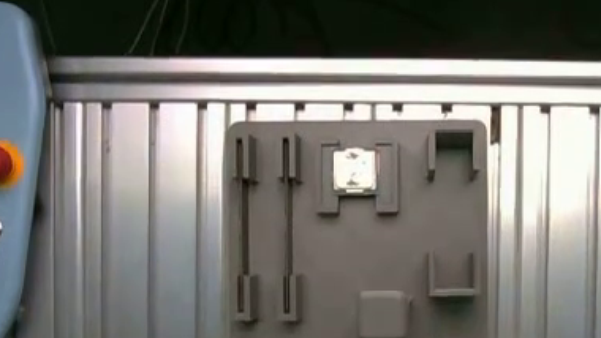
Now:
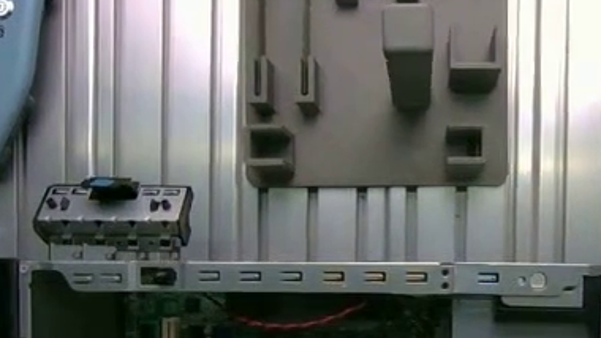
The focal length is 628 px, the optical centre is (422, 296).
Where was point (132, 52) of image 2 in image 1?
[118, 257]
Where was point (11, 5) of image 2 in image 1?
[0, 226]
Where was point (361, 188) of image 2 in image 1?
out of view
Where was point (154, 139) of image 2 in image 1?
out of view
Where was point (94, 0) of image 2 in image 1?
[80, 206]
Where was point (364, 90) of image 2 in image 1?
[346, 299]
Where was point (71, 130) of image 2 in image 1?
[60, 332]
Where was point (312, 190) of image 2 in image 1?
out of view
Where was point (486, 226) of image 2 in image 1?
out of view
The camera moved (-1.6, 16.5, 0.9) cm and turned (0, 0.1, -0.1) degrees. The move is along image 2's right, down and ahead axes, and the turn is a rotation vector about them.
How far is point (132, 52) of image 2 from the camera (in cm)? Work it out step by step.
Match in image 1: (118, 257)
Lens distortion: small
With the camera's turn undone = (118, 257) rotated by (0, -0.1, 0.1) degrees = (117, 256)
Disparity in y = 256 - 52 = 204 px
Pixels from centre = 256 - 296 = -40 px
Depth = (focal length · move down - pixels from centre · move ahead) / disparity = (628 · 16.5 - (-40) · 0.9) / 204 = (10362 - (-36)) / 204 = 10398 / 204 = 51.0 cm
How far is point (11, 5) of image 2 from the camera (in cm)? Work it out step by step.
Match in image 1: (0, 226)
Lens distortion: too large to triangulate
Depth by eye ≈ 46.4 cm
